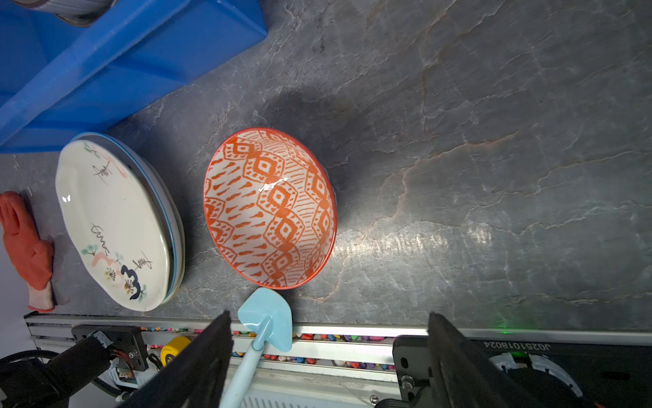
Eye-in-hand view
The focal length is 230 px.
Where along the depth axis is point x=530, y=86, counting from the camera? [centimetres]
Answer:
15 centimetres
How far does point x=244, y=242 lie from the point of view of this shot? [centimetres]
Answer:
21 centimetres
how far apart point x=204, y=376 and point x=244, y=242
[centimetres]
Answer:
13 centimetres
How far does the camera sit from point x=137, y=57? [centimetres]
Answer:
17 centimetres
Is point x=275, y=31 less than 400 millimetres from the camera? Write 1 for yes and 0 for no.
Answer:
1
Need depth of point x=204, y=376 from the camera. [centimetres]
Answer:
8 centimetres
